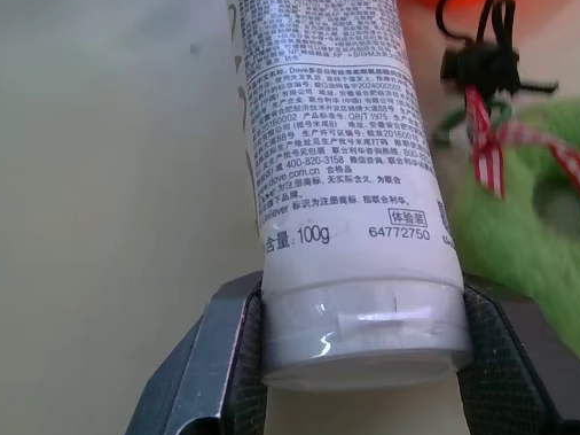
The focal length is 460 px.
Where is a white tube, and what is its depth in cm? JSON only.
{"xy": [335, 187], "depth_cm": 8.3}
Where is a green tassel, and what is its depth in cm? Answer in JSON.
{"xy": [578, 238], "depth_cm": 11.4}
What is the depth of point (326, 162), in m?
0.086
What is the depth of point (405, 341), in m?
0.071
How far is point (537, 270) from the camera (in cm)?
10.3
